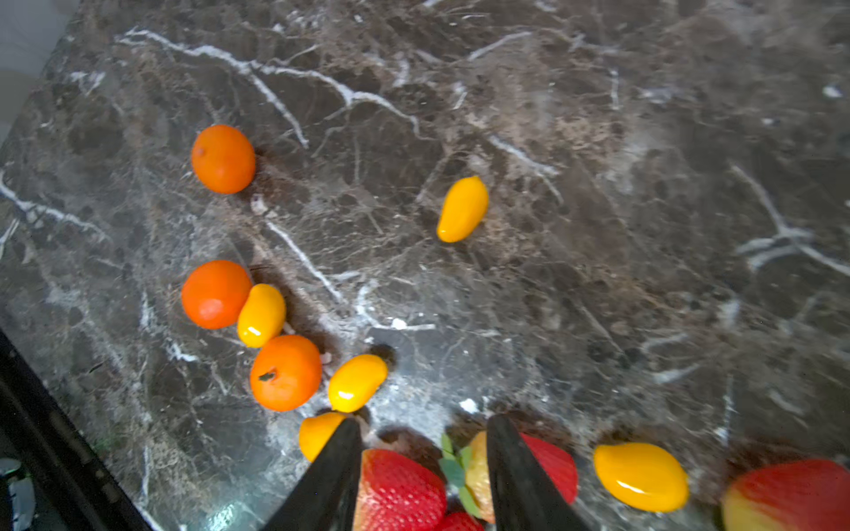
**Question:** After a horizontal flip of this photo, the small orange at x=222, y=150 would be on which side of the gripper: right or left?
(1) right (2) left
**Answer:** 1

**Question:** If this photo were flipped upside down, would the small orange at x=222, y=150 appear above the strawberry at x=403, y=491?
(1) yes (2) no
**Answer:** 2

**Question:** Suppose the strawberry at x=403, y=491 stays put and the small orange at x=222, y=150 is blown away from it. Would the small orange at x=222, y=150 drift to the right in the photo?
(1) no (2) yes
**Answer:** 1

